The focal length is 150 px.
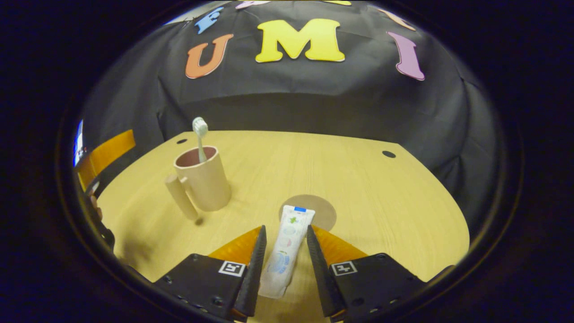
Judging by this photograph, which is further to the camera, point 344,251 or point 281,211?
point 281,211

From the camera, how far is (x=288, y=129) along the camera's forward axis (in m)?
0.577

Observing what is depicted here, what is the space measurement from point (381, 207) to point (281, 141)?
387 mm

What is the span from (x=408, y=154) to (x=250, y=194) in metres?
0.571

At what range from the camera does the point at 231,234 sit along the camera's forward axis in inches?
6.90

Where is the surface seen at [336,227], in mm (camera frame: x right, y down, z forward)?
(71, 103, 189)

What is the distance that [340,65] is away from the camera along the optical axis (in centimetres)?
38.1

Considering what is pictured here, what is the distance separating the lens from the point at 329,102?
0.477 meters

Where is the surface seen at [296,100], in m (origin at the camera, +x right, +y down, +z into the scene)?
(0.030, -0.282, 0.496)

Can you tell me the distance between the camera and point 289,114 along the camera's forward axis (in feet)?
1.753

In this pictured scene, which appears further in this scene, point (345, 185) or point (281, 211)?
point (345, 185)

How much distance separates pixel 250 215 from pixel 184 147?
0.459 meters

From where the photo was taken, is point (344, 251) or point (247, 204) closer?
point (344, 251)

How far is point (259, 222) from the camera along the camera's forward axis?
0.201m

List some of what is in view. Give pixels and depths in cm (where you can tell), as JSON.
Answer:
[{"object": "beige handled plastic cup", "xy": [202, 179], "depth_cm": 17.7}, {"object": "white toothbrush", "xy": [201, 133]}, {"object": "round brown coaster", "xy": [323, 210], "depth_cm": 22.1}, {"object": "white toothpaste tube", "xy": [285, 250], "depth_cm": 13.5}]

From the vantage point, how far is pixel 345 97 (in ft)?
1.476

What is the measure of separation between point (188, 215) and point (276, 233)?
13.3cm

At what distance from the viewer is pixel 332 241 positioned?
10.4cm
